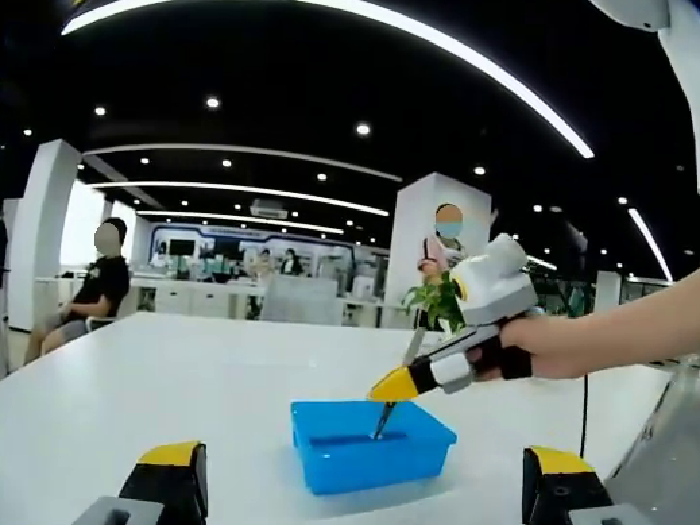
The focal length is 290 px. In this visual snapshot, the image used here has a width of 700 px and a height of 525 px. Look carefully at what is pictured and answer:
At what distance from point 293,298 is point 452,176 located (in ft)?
9.315

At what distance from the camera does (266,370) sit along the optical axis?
55.8cm

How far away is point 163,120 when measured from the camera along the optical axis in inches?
103.23

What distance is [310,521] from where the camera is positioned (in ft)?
0.542

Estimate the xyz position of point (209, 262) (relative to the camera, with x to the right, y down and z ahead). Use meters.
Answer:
(-2.596, -0.085, 4.835)

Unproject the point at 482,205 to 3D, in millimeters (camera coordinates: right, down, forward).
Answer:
(1726, -809, 3455)

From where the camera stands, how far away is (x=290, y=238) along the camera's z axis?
5077mm

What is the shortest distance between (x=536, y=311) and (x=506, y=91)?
7.560ft

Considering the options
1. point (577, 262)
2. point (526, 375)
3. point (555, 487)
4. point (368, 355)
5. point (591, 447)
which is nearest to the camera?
point (555, 487)

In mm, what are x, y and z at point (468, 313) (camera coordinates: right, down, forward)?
(119, 49, 264)

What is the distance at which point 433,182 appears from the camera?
3.358 m

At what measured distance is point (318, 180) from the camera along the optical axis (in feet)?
15.013

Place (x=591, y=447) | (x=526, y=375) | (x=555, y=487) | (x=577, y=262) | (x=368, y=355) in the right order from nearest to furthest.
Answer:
(x=555, y=487)
(x=526, y=375)
(x=591, y=447)
(x=368, y=355)
(x=577, y=262)

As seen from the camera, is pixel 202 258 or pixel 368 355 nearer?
pixel 368 355

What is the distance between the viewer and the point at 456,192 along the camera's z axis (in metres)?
3.397

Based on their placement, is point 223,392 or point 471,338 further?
point 223,392

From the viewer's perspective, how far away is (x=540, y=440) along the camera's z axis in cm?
30.7

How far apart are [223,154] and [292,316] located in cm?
312.0

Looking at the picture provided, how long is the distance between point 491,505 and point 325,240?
4990mm

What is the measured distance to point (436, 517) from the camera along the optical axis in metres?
0.174

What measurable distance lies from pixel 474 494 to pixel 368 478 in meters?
0.120

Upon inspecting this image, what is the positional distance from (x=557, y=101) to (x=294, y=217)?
4434 mm

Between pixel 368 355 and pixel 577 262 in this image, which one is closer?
pixel 368 355
